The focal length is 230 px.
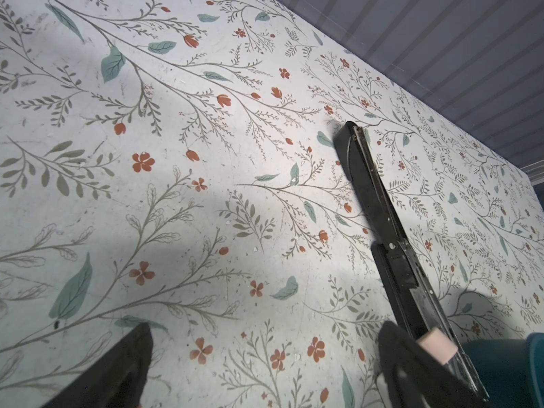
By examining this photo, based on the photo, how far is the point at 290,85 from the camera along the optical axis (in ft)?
0.97

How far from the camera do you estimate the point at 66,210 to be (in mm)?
144

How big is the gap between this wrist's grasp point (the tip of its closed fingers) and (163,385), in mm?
91

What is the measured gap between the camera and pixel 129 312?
140mm

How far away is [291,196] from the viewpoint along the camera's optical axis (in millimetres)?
233

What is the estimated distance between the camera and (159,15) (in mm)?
237

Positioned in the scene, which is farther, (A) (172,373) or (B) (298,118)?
(B) (298,118)

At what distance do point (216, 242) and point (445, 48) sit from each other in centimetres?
53.4

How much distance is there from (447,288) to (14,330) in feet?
1.31

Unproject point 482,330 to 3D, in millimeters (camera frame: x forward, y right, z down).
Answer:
(298, 266, 150)

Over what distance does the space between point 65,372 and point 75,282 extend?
1.73 inches

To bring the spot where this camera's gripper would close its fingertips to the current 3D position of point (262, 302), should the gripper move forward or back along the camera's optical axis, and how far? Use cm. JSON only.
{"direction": "forward", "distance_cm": 8.8}

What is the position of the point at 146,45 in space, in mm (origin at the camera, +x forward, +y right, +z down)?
(216, -121, -142)

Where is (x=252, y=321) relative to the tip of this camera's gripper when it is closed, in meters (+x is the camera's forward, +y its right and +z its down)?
(0.079, -0.011, 0.032)

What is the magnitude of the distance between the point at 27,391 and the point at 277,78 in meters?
0.32

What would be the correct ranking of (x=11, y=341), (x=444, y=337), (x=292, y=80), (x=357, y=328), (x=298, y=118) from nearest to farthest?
(x=11, y=341)
(x=444, y=337)
(x=357, y=328)
(x=298, y=118)
(x=292, y=80)

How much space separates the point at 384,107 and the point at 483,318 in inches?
12.42

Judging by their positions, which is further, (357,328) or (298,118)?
(298,118)

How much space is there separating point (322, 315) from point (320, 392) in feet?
0.17

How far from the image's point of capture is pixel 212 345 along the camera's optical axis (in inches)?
6.12

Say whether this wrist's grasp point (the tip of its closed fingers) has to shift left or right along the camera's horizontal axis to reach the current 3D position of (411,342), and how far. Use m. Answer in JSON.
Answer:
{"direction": "right", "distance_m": 0.052}

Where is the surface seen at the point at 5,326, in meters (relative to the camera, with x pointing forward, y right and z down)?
(0.115, -0.139, 0.060)

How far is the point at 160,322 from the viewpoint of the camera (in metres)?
0.15

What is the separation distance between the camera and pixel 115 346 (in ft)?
0.25

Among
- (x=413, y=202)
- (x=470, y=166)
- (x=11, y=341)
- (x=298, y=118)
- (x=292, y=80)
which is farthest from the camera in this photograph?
(x=470, y=166)

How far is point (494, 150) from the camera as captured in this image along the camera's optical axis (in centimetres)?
62.3

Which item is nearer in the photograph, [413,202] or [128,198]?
[128,198]
